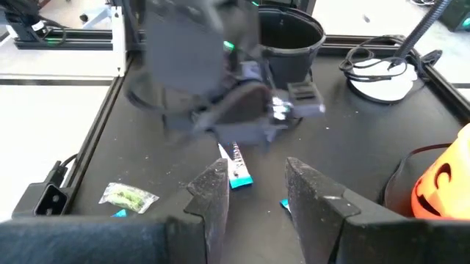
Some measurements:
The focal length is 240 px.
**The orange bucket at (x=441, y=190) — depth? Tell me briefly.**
Somewhere near 0.277 metres.

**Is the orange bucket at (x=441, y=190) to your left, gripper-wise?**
Nope

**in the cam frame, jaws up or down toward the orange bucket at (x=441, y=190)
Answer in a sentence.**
Move the hand down.

